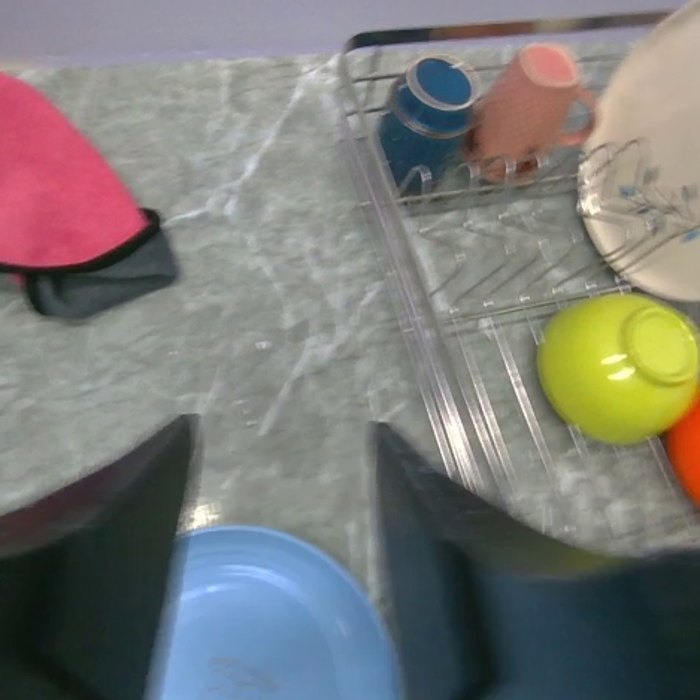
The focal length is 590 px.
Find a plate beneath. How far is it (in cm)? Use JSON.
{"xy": [276, 633], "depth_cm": 36.2}
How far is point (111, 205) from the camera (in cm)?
41.9
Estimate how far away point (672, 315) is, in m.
0.39
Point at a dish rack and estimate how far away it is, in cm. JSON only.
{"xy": [482, 260], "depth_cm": 48.4}
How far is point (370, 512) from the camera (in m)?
0.40
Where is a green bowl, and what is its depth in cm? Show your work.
Location: (618, 354)
Edges: (620, 294), (620, 444)
Apparent size = 444 - 294 = 150 px
True size: about 10.3 cm
Depth = focal length * true size / apparent size = 590 * 10.3 / 150 = 40.5 cm
